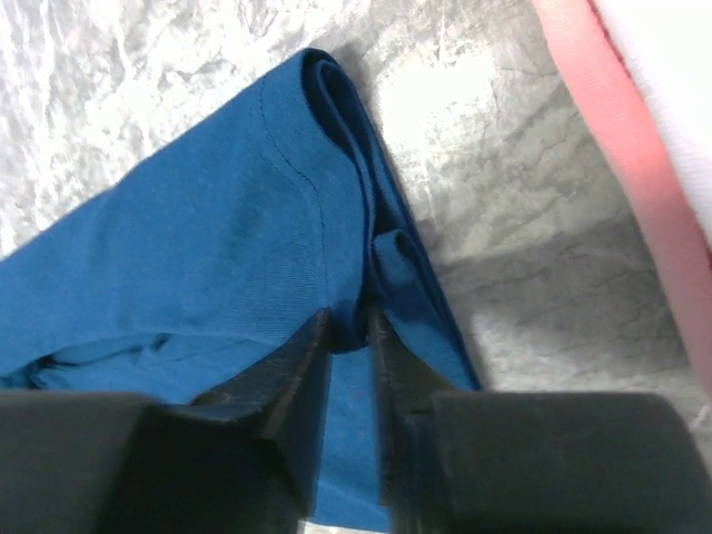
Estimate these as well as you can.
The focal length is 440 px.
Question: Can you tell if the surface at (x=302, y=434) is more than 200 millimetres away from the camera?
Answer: no

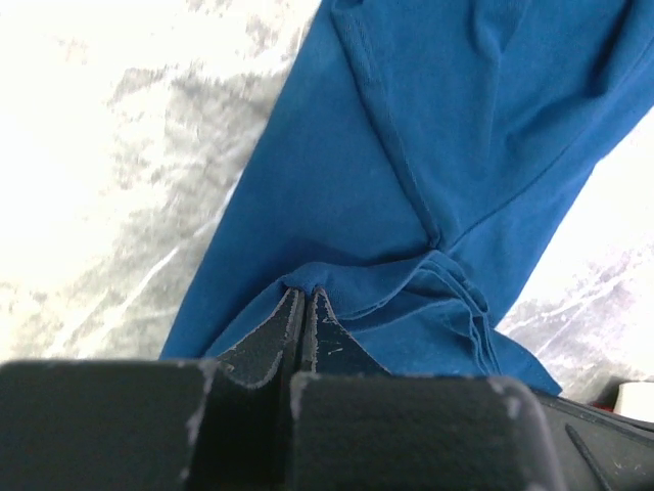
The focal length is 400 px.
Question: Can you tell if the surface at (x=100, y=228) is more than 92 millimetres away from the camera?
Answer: yes

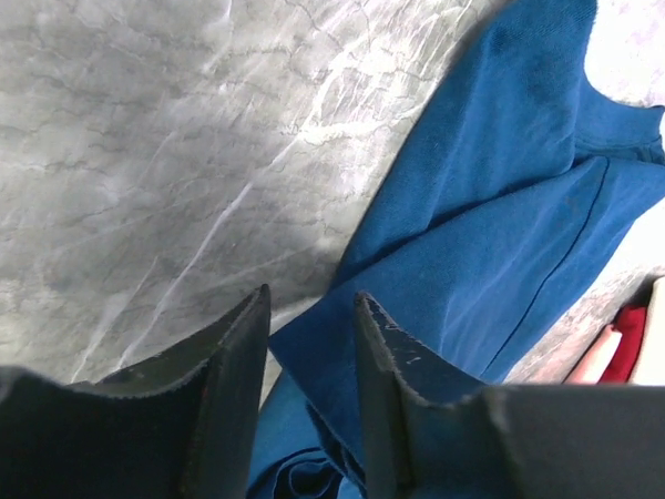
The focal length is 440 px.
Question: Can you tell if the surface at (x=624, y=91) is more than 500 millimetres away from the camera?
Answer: no

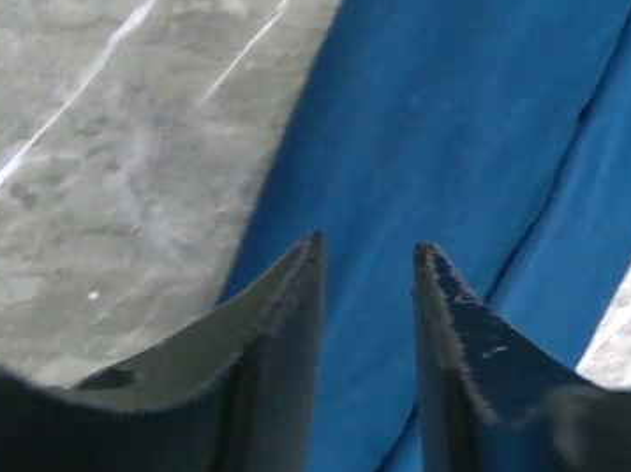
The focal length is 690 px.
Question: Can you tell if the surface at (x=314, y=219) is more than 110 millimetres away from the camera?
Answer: yes

